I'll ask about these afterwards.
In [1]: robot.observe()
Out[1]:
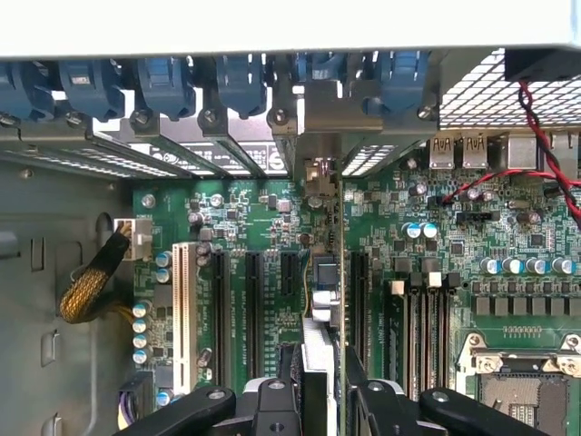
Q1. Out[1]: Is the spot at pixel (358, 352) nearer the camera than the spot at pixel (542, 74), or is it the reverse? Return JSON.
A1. {"value": "spot at pixel (542, 74)"}

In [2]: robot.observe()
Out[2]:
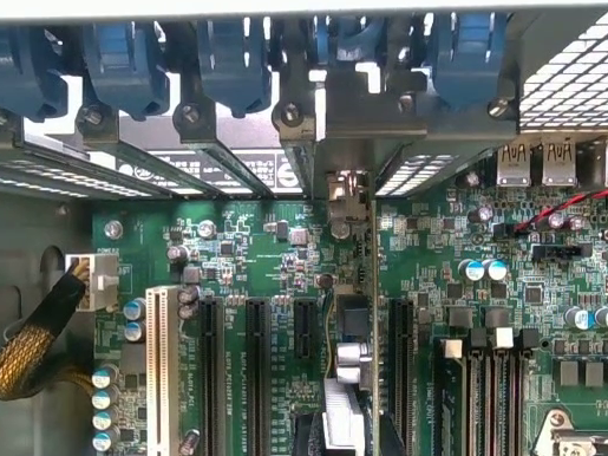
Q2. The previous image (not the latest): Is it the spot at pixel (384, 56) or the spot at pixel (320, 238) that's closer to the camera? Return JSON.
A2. {"value": "spot at pixel (384, 56)"}

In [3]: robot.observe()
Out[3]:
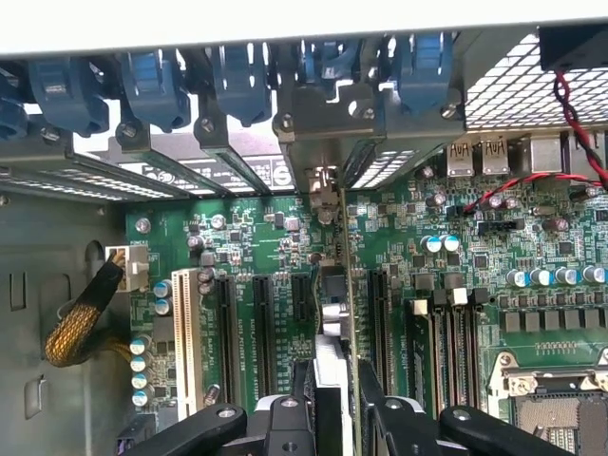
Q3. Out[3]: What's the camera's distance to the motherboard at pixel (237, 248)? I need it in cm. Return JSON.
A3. {"value_cm": 20.6}

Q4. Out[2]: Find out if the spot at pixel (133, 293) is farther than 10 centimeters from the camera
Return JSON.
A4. {"value": true}

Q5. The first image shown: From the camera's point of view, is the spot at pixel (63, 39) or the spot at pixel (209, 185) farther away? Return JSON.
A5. {"value": "spot at pixel (209, 185)"}

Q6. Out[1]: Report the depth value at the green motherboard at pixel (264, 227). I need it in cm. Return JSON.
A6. {"value_cm": 21.4}

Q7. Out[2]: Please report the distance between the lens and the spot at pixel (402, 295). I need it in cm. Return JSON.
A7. {"value_cm": 20.1}

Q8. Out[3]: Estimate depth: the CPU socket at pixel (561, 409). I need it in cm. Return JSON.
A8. {"value_cm": 19.8}

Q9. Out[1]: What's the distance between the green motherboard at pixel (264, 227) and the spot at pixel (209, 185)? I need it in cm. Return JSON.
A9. {"value_cm": 4.2}

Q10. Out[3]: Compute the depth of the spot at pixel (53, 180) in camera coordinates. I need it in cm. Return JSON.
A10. {"value_cm": 12.6}

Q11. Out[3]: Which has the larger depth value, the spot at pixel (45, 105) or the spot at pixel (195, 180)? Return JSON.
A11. {"value": "spot at pixel (195, 180)"}

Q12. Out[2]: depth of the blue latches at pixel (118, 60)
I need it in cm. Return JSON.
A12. {"value_cm": 8.2}

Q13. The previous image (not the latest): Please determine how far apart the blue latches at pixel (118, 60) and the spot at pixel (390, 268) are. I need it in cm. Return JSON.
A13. {"value_cm": 14.6}

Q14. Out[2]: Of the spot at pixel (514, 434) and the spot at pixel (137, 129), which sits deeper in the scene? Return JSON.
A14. {"value": "spot at pixel (514, 434)"}

